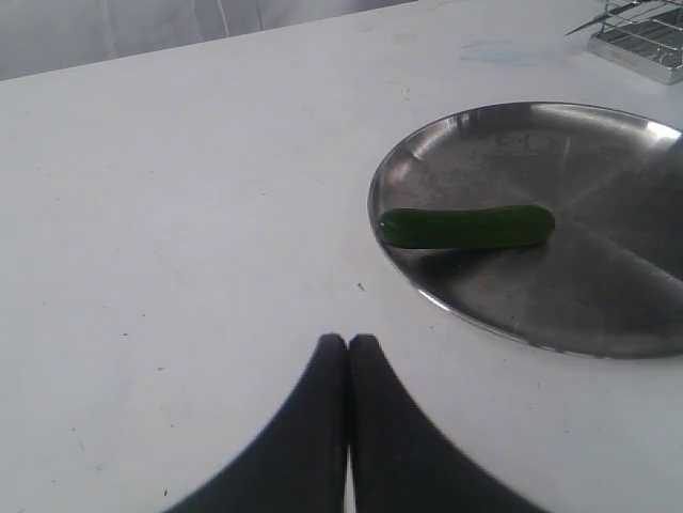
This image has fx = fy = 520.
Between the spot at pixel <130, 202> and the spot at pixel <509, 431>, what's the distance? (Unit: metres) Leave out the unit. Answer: 0.310
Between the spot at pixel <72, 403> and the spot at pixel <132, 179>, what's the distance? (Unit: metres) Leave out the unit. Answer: 0.214
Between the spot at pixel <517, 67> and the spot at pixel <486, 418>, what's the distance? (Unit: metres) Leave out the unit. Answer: 0.408
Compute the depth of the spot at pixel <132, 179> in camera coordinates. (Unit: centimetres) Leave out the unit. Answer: 43.2
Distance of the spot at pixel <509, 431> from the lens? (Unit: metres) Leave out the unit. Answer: 0.234
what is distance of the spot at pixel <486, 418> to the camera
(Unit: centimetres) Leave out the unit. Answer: 24.0
